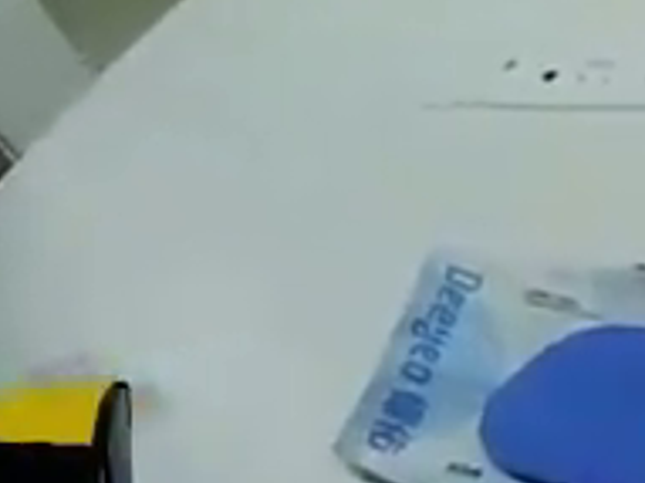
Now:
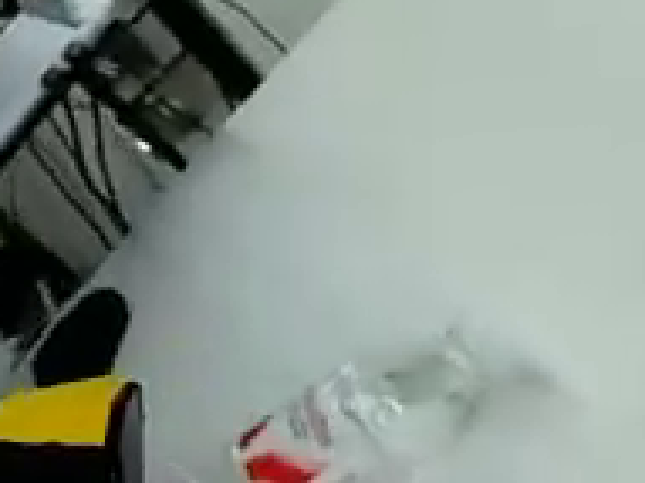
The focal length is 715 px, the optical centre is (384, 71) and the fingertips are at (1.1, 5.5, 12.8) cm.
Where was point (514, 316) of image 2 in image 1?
[149, 352]
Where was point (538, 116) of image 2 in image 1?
[182, 210]
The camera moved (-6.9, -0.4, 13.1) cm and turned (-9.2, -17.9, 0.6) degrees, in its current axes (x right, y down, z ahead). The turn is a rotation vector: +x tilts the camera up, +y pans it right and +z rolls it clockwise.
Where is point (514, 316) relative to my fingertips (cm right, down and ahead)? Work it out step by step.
Same point in image 1: (149, 352)
Lens distortion: too large to triangulate
Depth by eye ≈ 28.8 cm
Right of the camera ≈ 5.5 cm
Down from the camera ≈ 10.5 cm
From the fingertips = (right, down, depth) - fingertips = (5.5, 10.5, 28.8) - (1.1, 5.5, 12.8) = (4.4, 5.0, 16.0) cm
Between the fingers? no
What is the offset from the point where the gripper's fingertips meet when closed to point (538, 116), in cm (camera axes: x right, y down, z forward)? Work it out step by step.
Same point in image 1: (182, 210)
Lens distortion: too large to triangulate
Depth by eye ≈ 37.5 cm
Right of the camera = (x - centre x) × depth / focal length = (538 - 384) × 37.5 / 715 = 8.1 cm
Down from the camera = (y - centre y) × depth / focal length = (116 - 71) × 37.5 / 715 = 2.4 cm
From the fingertips = (right, down, depth) - fingertips = (8.1, 2.4, 37.5) - (1.1, 5.5, 12.8) = (7.0, -3.1, 24.7) cm
Between the fingers? no
